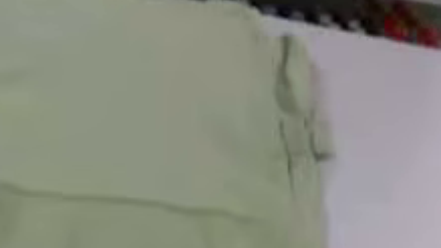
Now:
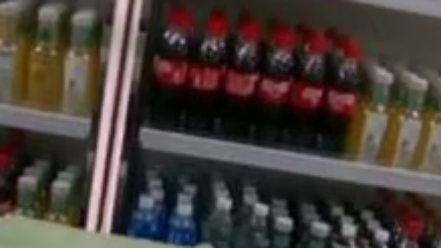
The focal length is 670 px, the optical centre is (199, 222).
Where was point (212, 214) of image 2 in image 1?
hidden
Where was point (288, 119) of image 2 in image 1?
out of view
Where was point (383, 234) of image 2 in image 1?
hidden
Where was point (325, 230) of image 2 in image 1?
hidden
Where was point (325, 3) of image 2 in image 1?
out of view
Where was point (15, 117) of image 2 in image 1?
out of view
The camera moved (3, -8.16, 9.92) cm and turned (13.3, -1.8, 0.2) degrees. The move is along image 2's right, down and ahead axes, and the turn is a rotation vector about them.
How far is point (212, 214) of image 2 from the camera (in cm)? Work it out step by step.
In image 1: hidden, so can't triangulate
Depth ≈ 143.4 cm
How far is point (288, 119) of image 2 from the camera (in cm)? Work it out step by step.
In image 1: out of view, so can't triangulate
Depth ≈ 141.7 cm
